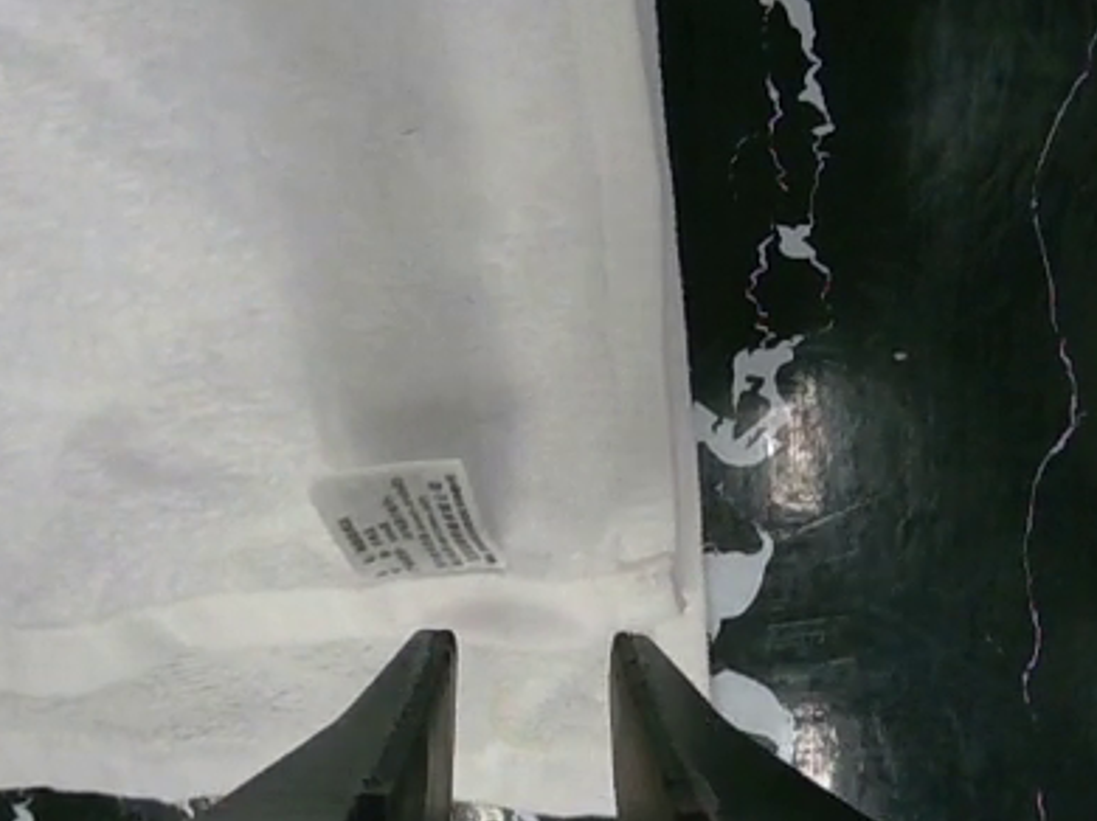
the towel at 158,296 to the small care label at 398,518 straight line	53 mm.
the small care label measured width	25 mm.
